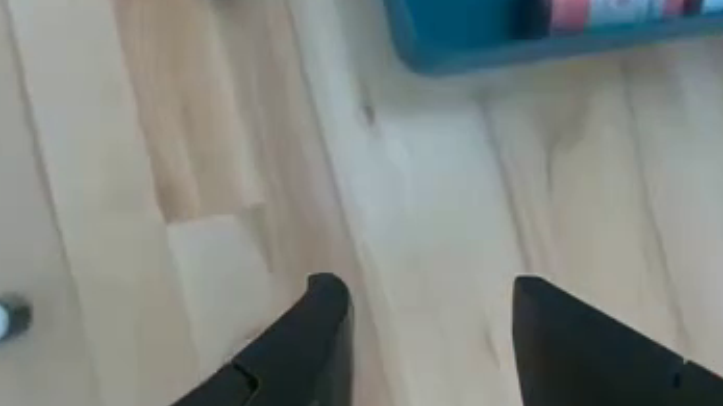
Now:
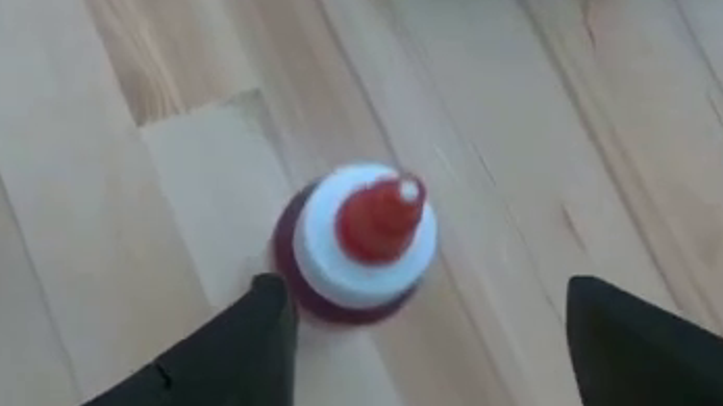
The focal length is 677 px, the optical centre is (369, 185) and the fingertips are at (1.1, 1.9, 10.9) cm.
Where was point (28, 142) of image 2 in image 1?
[88, 232]
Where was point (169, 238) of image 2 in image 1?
[179, 315]
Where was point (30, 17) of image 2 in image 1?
[98, 131]
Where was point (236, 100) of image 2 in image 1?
[242, 213]
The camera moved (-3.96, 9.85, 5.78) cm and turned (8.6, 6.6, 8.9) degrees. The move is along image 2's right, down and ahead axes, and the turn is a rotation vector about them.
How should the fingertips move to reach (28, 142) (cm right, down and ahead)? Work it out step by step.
Same point in image 1: (88, 232)
Lens distortion: small
Corrected for the turn = (88, 232) rotated by (-8.6, -6.6, -8.9) degrees = (2, 395)
Parallax in y = 395 − 142 = 253 px
Pixels from centre = 395 − 185 = 210 px
Depth = (focal length × move down − pixels from centre × move ahead) ÷ parallax = (677 × 9.85 − 210 × 5.78) ÷ 253 = (6668.45 − 1213.8) ÷ 253 = 5454.65 ÷ 253 = 21.6 cm
Right of the camera = (x − centre x) × depth ÷ focal length = (28 − 369) × 21.6 ÷ 677 = -10.9 cm
Down from the camera = (y − centre y) × depth ÷ focal length = (142 − 185) × 21.6 ÷ 677 = -1.4 cm
Offset = (right, down, depth) − fingertips = (-10.9, -1.4, 21.6) − (1.1, 1.9, 10.9) = (-12.0, -3.3, 10.7) cm
If I closed now, would that point be between the fingertips? no
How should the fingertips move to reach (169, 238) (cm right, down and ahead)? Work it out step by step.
Same point in image 1: (179, 315)
Lens distortion: small
Corrected for the turn = (179, 315) rotated by (-8.6, -6.6, -8.9) degrees = (114, 469)
Parallax in y = 469 − 238 = 231 px
Pixels from centre = 469 − 185 = 284 px
Depth = (focal length × move down − pixels from centre × move ahead) ÷ parallax = (677 × 9.85 − 284 × 5.78) ÷ 231 = (6668.45 − 1641.52) ÷ 231 = 5026.93 ÷ 231 = 21.8 cm
Right of the camera = (x − centre x) × depth ÷ focal length = (169 − 369) × 21.8 ÷ 677 = -6.4 cm
Down from the camera = (y − centre y) × depth ÷ focal length = (238 − 185) × 21.8 ÷ 677 = 1.7 cm
Offset = (right, down, depth) − fingertips = (-6.4, 1.7, 21.8) − (1.1, 1.9, 10.9) = (-7.5, -0.2, 10.9) cm
If I closed now, would that point be between the fingertips? no
